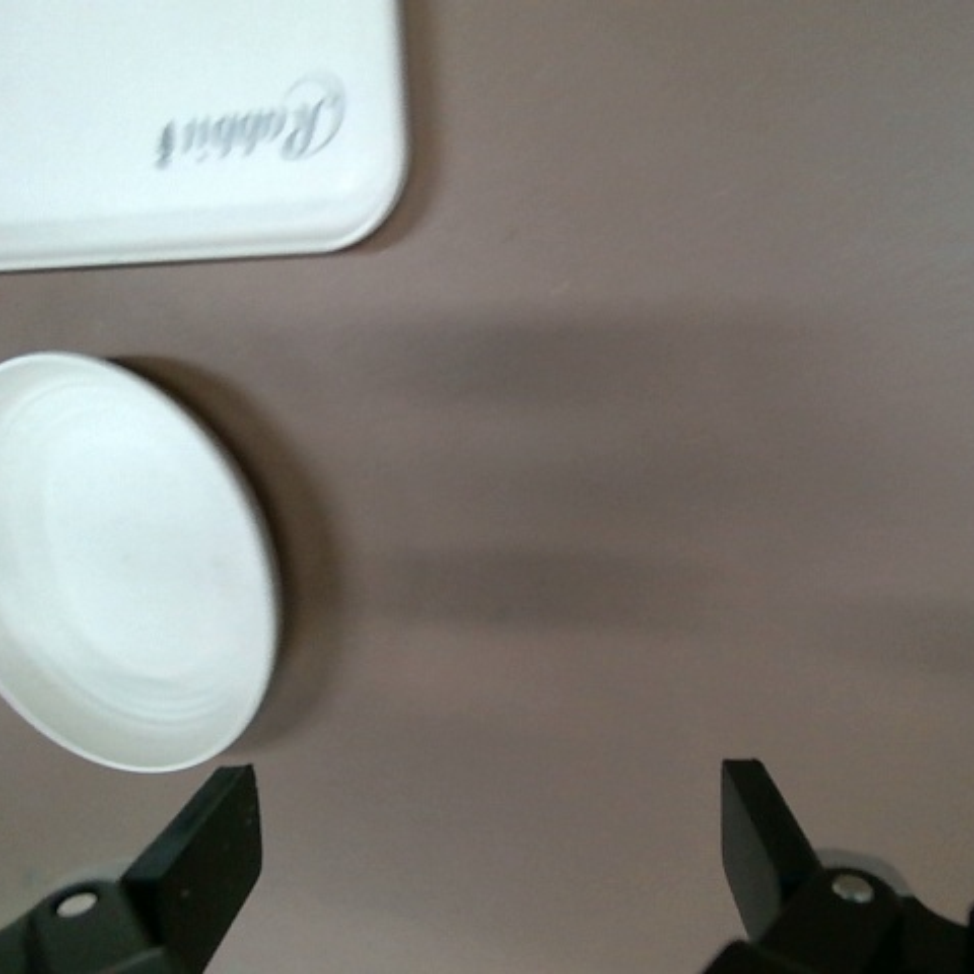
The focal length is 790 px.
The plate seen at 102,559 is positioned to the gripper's left.
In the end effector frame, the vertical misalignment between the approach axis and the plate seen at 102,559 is 3 mm up.
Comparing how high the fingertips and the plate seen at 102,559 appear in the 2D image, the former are lower.
